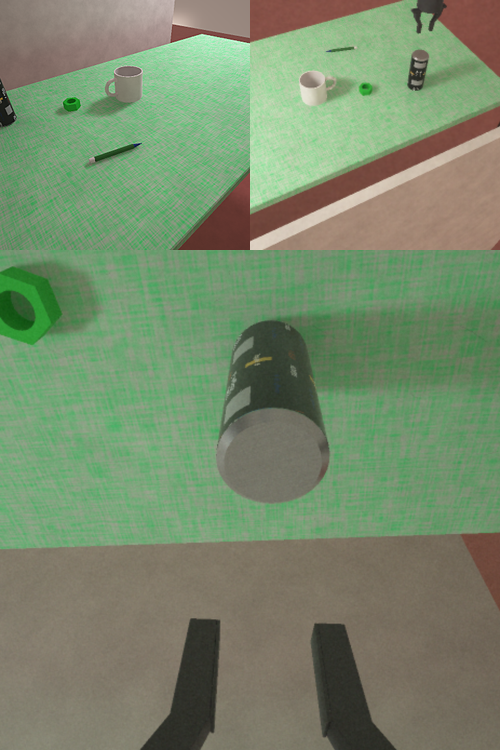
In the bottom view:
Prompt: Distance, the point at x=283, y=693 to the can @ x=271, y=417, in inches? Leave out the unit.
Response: 17.5

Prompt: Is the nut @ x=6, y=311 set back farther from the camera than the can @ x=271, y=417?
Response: Yes

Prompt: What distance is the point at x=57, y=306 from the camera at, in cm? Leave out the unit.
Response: 28.0

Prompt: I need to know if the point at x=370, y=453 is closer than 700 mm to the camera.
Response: Yes

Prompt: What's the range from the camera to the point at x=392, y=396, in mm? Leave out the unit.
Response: 319

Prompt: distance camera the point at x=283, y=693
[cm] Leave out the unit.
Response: 53.3

